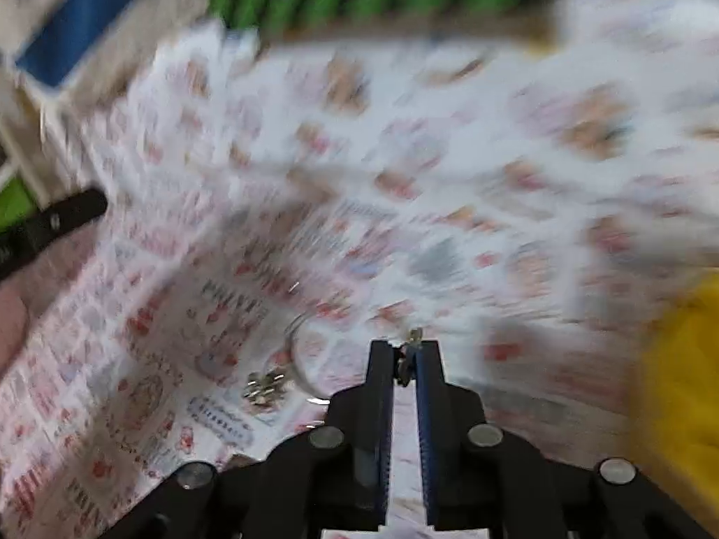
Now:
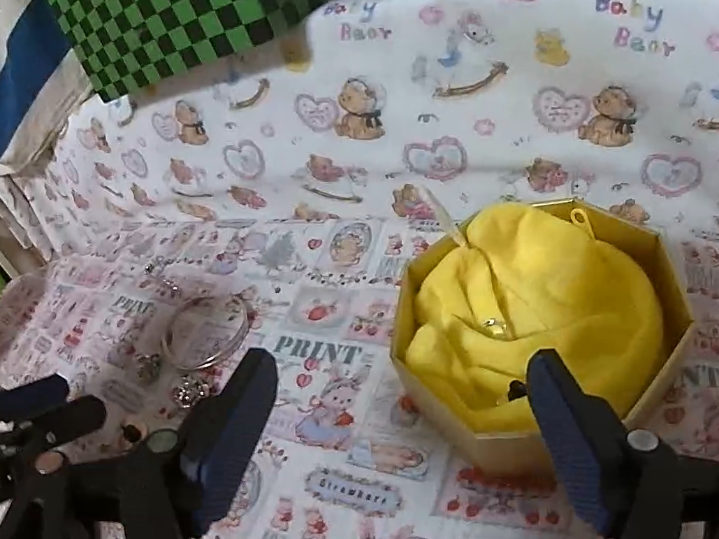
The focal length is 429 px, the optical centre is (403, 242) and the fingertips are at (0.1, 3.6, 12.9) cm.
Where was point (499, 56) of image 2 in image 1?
out of view
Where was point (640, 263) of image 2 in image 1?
out of view
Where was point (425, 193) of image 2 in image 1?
[629, 227]
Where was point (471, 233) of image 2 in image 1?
[711, 296]
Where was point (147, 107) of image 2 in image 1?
[285, 54]
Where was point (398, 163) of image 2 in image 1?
[621, 191]
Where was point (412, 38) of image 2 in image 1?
[691, 64]
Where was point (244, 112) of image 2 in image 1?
[435, 88]
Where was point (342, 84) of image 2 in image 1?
[592, 88]
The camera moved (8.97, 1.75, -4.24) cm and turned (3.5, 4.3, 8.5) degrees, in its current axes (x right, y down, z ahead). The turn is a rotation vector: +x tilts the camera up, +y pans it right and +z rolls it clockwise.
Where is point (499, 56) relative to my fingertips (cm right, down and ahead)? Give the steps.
Same point in image 1: out of view, so can't triangulate
Depth ≈ 18.3 cm
Right of the camera ≈ 4.5 cm
Down from the camera ≈ -8.6 cm
From the fingertips = (right, down, depth) − fingertips = (4.5, -8.6, 18.3) − (0.1, 3.6, 12.9) = (4.4, -12.2, 5.4) cm
Between the fingers? no
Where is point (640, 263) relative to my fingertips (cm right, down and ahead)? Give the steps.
Same point in image 1: out of view, so can't triangulate
Depth ≈ 17.1 cm
Right of the camera ≈ 10.6 cm
Down from the camera ≈ 0.9 cm
From the fingertips = (right, down, depth) − fingertips = (10.6, 0.9, 17.1) − (0.1, 3.6, 12.9) = (10.5, -2.7, 4.2) cm
Between the fingers? no
